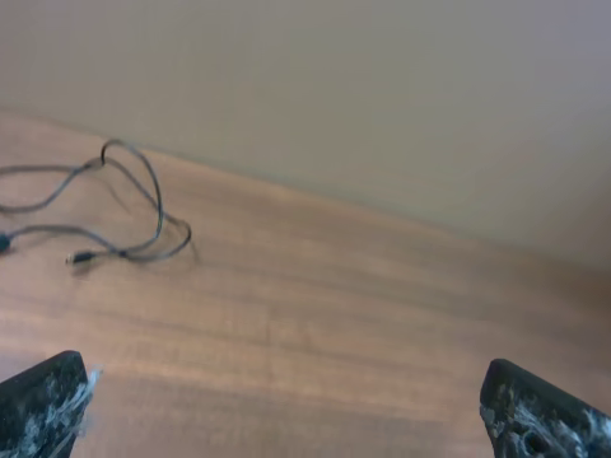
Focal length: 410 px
Now determine: the surface at (x=597, y=434) or the surface at (x=224, y=40), which is farther from the camera?
Answer:
The surface at (x=224, y=40).
What's the as-the-crow-flies distance from the surface at (x=224, y=40) to the surface at (x=597, y=434)? Report lengths in inches. A rough figure will do.
Answer:
~22 inches.
Find the distance between the surface at (x=217, y=433) and the camera. Report lengths in inches. A rough figure will do.
Answer:
~11 inches.
